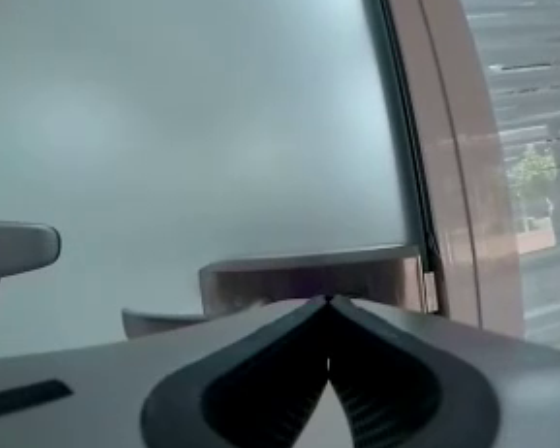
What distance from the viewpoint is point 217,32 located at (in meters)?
0.244

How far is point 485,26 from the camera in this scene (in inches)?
6.62

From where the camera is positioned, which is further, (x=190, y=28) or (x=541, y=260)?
(x=190, y=28)

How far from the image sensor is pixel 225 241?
0.261 metres

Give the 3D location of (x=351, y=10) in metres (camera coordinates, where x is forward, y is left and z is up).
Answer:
(0.205, -0.058, 0.184)

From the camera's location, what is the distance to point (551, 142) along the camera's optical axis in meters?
0.169

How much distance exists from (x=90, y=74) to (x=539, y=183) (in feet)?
1.547

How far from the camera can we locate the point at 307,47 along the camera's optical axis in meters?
0.221

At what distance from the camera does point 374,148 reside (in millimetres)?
217

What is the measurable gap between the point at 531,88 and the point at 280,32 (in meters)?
0.229

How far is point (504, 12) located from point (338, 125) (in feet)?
0.607

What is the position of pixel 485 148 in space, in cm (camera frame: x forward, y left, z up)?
(16.8, -14.3, 4.7)

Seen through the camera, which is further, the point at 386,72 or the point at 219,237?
the point at 219,237

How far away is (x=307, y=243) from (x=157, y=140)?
0.172 m

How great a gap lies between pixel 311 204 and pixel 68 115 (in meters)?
0.307

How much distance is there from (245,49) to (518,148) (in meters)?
0.254

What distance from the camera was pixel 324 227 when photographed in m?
0.236

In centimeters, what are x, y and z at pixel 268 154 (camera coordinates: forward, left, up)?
(24.2, 1.1, 5.8)

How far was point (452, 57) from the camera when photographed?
0.163 metres

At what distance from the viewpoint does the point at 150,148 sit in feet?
0.907

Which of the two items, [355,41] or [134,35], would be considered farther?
[134,35]
